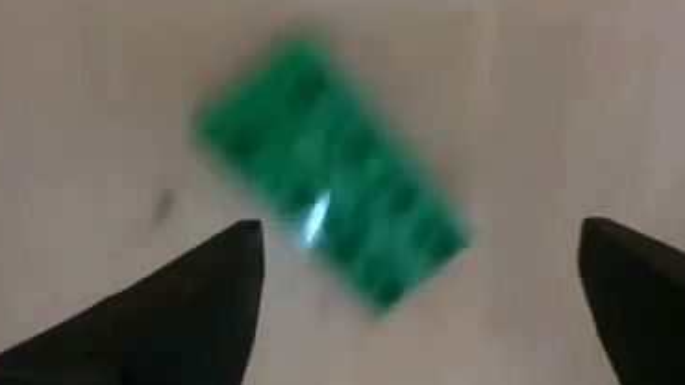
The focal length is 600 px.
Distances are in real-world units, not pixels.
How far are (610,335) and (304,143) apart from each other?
66 millimetres

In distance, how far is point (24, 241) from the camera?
0.136 meters

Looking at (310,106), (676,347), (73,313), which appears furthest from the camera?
(73,313)

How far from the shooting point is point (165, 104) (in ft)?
0.424

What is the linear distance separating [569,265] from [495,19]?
7.5 centimetres

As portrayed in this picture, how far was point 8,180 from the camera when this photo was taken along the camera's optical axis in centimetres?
13.0

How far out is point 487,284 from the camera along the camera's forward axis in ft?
0.544

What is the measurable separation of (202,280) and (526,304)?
0.384 feet

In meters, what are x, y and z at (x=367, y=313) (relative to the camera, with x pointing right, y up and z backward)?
(0.007, -0.032, -0.162)

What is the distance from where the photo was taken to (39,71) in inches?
4.79

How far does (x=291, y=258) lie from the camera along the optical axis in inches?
5.94

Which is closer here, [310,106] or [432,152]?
[310,106]

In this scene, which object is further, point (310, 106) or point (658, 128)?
point (658, 128)

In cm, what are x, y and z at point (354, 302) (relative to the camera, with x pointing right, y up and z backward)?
(0.3, -2.9, -16.0)

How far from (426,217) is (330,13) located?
50mm

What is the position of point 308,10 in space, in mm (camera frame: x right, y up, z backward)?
(-7, 40, -127)

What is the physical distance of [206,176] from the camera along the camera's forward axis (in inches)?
5.43

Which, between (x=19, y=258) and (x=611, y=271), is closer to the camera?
(x=611, y=271)

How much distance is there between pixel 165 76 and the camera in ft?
0.417

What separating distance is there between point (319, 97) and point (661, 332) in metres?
0.074

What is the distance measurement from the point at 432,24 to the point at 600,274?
2.63 inches

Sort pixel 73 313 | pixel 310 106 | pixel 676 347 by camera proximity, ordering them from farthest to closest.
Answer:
pixel 73 313 → pixel 310 106 → pixel 676 347

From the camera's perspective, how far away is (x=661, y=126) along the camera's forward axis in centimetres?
15.7
